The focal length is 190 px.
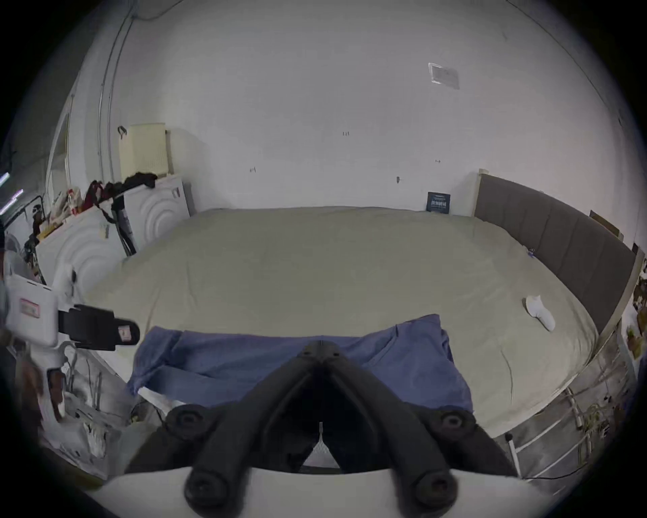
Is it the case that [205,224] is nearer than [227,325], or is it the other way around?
[227,325]

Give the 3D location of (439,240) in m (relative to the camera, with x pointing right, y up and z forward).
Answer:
(0.473, 0.076, 0.686)

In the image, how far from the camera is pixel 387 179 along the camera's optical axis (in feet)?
3.666

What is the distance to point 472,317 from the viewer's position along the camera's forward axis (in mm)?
349

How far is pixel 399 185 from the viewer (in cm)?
112.2

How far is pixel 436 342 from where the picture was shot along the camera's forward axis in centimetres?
26.5

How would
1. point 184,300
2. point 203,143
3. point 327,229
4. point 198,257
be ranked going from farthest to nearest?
1. point 203,143
2. point 327,229
3. point 198,257
4. point 184,300

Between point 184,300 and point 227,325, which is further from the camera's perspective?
point 184,300

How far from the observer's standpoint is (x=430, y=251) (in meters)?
0.619

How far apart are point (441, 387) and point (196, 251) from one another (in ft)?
2.810

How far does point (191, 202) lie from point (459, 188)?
2109 millimetres

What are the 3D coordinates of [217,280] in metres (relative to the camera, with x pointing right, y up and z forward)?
(-0.309, -0.061, 0.502)

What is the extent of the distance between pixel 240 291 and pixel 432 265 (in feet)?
1.861

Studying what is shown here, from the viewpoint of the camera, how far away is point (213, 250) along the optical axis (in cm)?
66.9

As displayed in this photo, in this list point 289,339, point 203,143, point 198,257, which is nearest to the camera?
point 289,339

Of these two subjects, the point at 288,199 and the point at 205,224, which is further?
the point at 288,199

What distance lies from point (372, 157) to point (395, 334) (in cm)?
110.0

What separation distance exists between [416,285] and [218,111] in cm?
161.3

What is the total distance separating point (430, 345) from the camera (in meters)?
0.263

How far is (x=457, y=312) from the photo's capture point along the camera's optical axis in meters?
0.369

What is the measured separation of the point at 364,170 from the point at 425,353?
1118 millimetres

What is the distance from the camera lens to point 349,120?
96.6 cm

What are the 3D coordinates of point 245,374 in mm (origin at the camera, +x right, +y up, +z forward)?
(-126, -183, 255)
